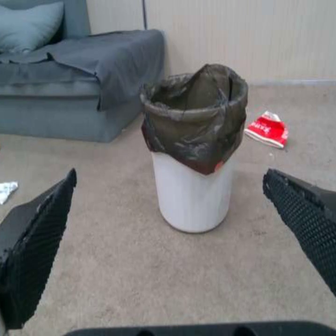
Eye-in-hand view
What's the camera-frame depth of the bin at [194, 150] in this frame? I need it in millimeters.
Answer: 455 mm, roughly.
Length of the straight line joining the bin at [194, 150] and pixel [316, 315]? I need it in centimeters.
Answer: That's roughly 32.3 cm.
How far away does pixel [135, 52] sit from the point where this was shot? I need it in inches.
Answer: Maybe 46.4 in.
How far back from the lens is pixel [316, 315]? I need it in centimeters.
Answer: It's roughly 44.1 cm from the lens.
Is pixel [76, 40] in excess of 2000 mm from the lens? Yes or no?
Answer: no
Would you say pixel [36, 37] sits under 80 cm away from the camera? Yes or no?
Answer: no
